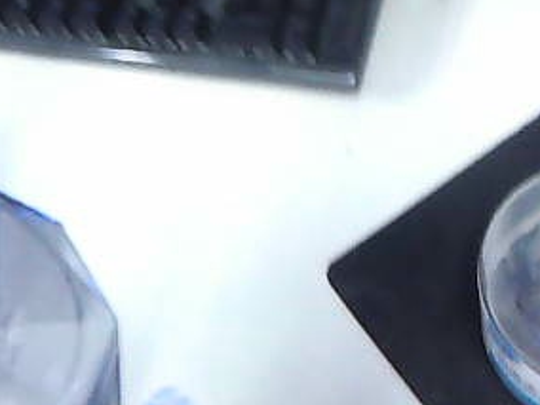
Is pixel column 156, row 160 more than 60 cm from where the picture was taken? no
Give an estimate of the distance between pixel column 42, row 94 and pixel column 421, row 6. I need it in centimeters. 22.8 cm
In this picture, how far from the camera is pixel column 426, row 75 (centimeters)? 46.2 cm
